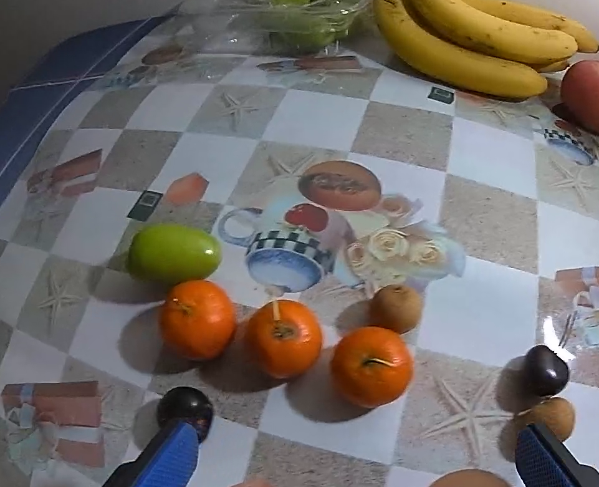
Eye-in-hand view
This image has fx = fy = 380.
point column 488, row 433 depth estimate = 15.4 cm
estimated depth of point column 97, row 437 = 17.4 cm
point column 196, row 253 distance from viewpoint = 19.8 cm
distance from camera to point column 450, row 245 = 21.3 cm
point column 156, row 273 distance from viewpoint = 19.4 cm
